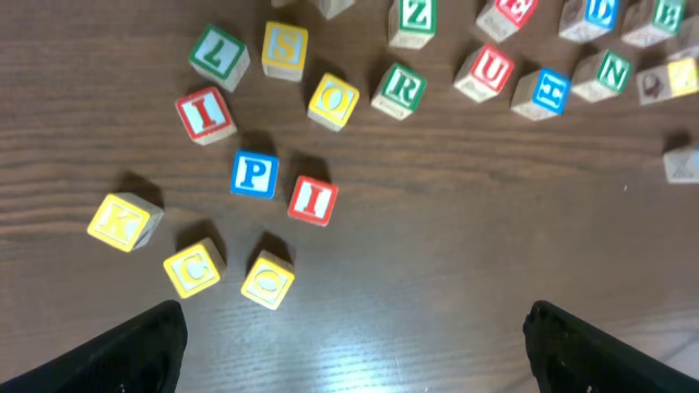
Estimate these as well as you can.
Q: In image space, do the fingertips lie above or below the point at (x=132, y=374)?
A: above
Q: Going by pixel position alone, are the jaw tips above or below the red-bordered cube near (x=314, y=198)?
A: below
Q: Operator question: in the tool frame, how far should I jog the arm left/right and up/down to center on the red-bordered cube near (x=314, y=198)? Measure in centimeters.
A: left 2.7 / down 4.3
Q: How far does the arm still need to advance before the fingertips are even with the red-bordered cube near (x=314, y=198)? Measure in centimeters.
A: 16.2
